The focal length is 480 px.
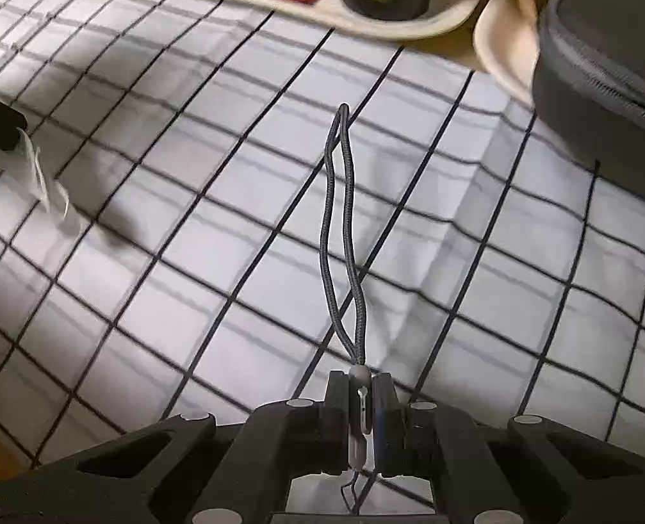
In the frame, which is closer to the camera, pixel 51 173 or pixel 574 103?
pixel 574 103

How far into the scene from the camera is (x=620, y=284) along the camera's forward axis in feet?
0.688

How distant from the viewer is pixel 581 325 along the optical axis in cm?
20.3

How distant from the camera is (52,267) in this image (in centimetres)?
22.9

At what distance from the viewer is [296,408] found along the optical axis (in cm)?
9.5

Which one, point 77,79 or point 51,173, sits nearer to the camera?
point 51,173

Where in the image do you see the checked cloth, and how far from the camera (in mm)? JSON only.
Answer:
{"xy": [494, 272], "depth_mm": 216}

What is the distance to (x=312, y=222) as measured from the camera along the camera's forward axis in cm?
23.2

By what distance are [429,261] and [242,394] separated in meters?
0.104

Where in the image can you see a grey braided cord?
(338, 234)

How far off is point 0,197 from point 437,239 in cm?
25.9

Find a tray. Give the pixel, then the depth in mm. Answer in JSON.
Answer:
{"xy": [430, 15], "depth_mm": 288}

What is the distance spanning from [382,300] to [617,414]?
0.411 feet

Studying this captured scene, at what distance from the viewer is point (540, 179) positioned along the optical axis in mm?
236

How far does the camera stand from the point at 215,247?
9.02 inches

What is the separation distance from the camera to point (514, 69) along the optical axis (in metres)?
0.261

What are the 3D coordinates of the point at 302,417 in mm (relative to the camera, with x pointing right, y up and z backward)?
(-5, -32, -96)

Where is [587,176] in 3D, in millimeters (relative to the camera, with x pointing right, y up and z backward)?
(147, 49, -236)

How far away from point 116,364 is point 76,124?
0.158 metres

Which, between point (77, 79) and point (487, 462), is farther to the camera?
point (77, 79)
